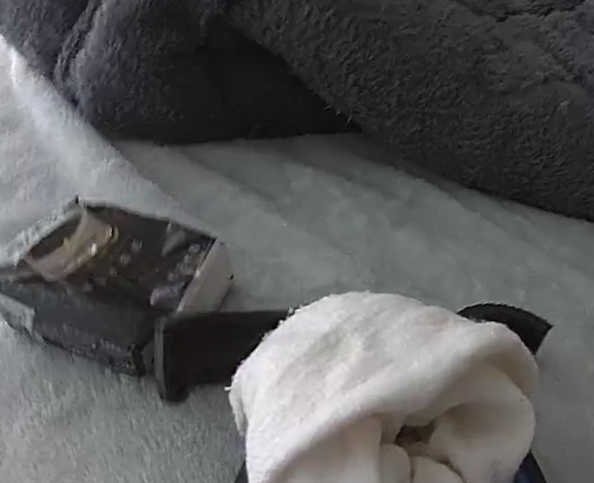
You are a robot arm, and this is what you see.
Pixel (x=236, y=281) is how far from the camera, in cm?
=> approximately 19.4 cm
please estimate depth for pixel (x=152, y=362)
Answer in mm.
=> approximately 148 mm
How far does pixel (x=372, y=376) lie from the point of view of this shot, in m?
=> approximately 0.097 m
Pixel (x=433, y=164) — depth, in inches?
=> approximately 10.7 in
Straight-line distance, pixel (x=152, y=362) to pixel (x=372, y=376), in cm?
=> approximately 7.6 cm
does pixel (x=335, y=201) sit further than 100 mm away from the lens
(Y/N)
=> Y
